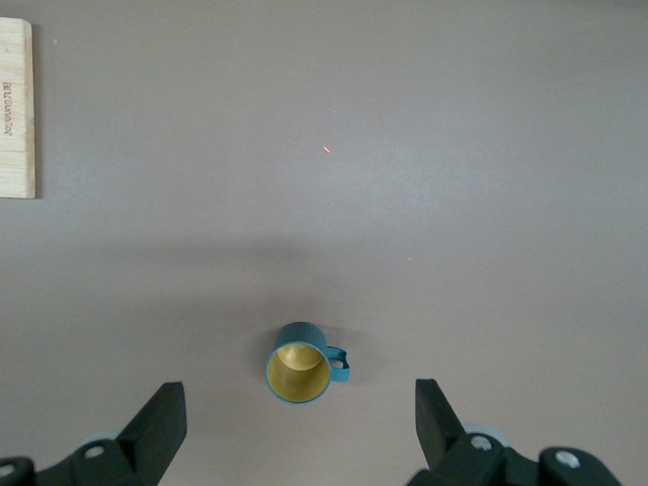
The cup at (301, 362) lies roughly 0.427 m from the fingertips.
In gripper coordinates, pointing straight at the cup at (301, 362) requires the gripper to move down.
